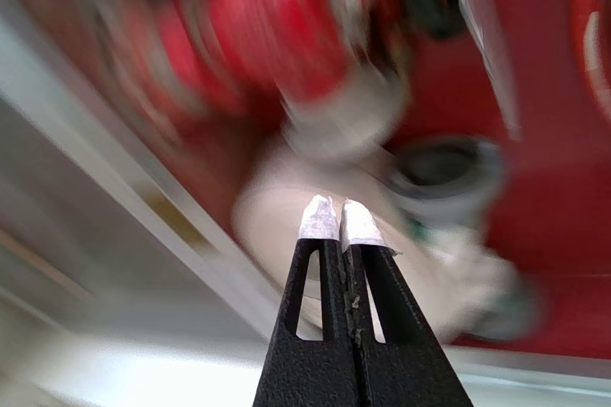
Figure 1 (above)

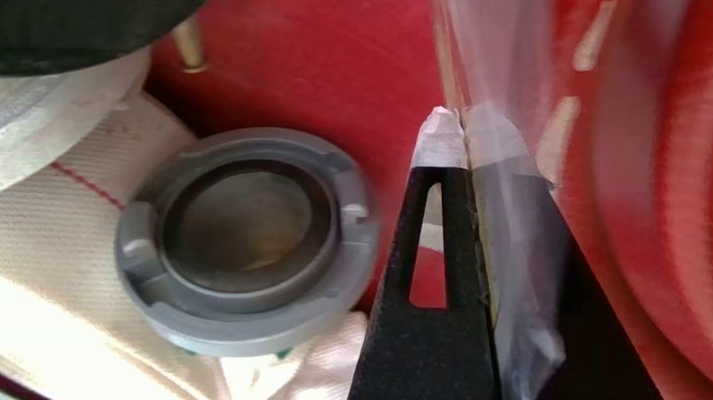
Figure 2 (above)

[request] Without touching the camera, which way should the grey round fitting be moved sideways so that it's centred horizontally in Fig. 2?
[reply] right
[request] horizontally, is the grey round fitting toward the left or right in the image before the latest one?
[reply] right
